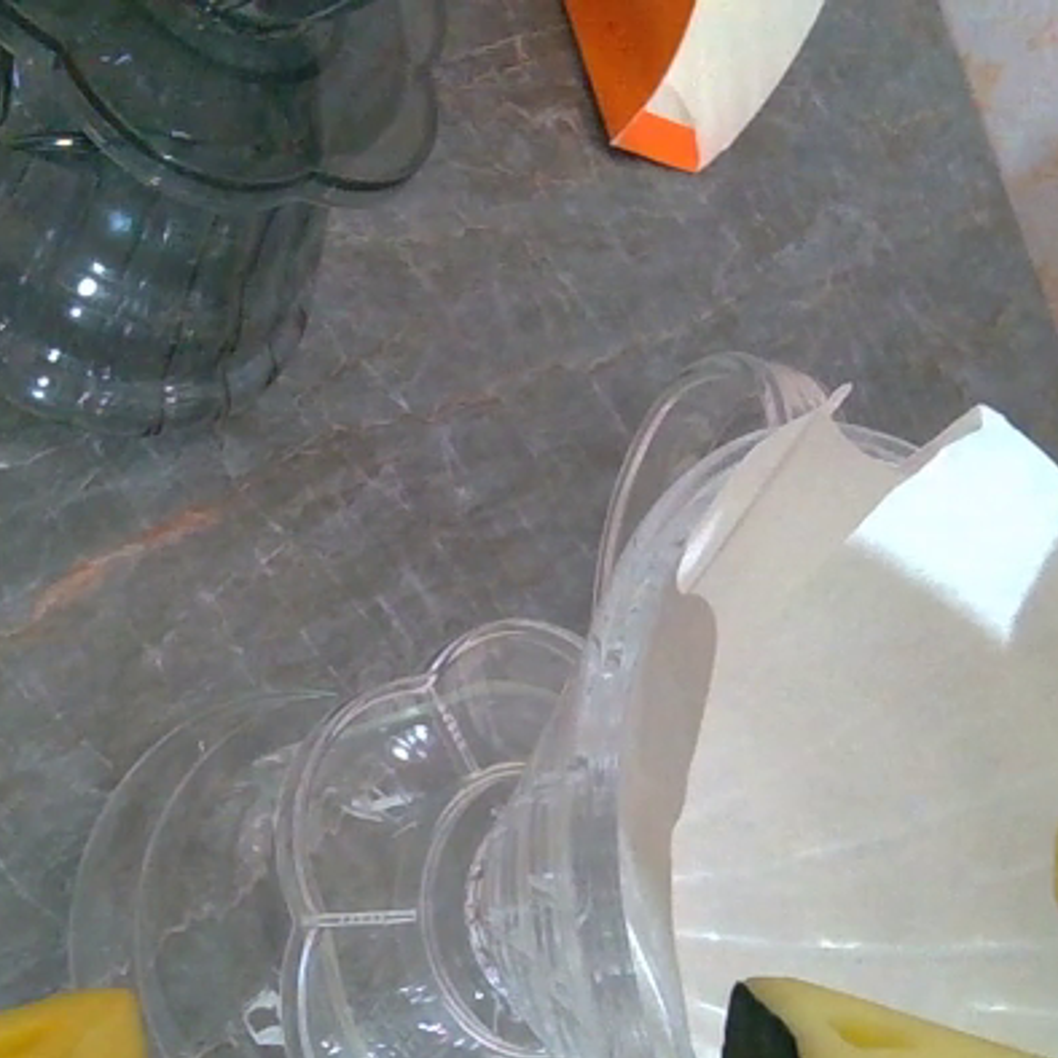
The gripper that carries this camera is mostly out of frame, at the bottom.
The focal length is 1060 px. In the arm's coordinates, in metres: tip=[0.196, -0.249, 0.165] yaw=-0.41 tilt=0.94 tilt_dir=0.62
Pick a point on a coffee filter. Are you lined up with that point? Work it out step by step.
Coffee filter: at (917, 726)
Where the gripper would land if it went straight down: (7, 1013)
Error right in the image ~ 0.083 m
Error up in the image ~ 0.038 m
Image right, in the arm's axes = (cos(yaw), sin(yaw)) = (cos(-0.41), sin(-0.41)) = (0.917, -0.399)
Image up, in the arm's axes = (-sin(yaw), cos(yaw)) = (0.399, 0.917)
Move = error right * image right + error up * image up = 0.083 * (0.917, -0.399) + 0.038 * (0.399, 0.917) = (0.091, 0.002) m
New position = tip + move = (0.196, -0.249) + (0.091, 0.002) = (0.287, -0.247) m
Length of the move = sqrt(0.091**2 + 0.002**2) = 0.091 m
Lined up (within 0.02 m)? 0.091 >= 0.02, so no
